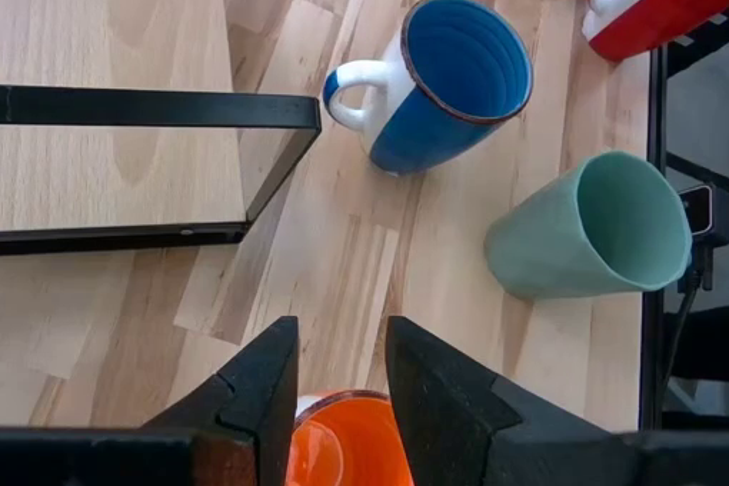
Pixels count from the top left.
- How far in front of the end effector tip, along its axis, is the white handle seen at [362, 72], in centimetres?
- 19.8 cm.
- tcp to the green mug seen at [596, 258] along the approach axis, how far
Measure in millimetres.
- 153 mm.
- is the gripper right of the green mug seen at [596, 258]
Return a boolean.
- False
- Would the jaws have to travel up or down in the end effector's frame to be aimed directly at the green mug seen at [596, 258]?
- Down.
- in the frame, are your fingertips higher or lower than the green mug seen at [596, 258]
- Lower.
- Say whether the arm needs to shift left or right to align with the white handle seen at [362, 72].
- Right.
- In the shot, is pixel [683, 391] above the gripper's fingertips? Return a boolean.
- False.
